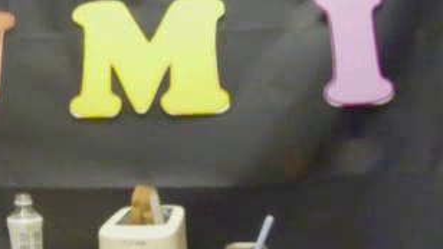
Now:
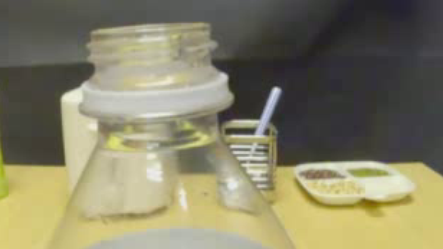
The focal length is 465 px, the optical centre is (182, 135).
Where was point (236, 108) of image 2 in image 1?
[237, 230]
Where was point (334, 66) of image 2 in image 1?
[320, 187]
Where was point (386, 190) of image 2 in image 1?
out of view
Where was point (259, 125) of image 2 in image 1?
[255, 248]
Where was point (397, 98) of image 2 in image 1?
[375, 210]
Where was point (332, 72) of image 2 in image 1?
[319, 192]
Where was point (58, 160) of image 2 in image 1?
out of view
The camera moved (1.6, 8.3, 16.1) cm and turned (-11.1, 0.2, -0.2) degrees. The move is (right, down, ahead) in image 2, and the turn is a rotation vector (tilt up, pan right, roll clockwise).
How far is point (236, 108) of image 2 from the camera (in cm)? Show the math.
Same point in image 1: (237, 230)
Lens distortion: too large to triangulate
Estimated depth ≈ 83.0 cm
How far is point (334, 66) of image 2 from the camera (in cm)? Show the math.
Same point in image 1: (320, 187)
Lens distortion: too large to triangulate
Estimated depth ≈ 79.7 cm
